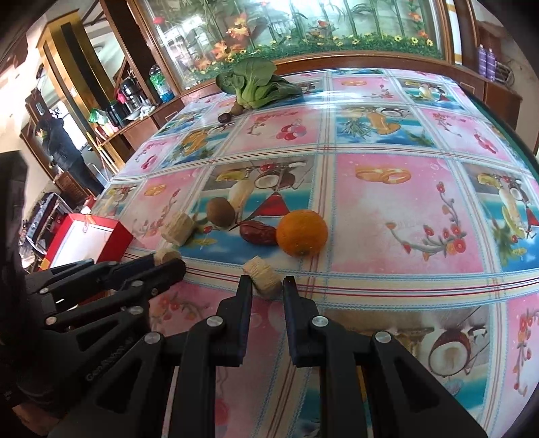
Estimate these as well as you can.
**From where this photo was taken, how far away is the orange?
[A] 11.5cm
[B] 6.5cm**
A

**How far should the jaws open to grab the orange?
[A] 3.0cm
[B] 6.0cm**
A

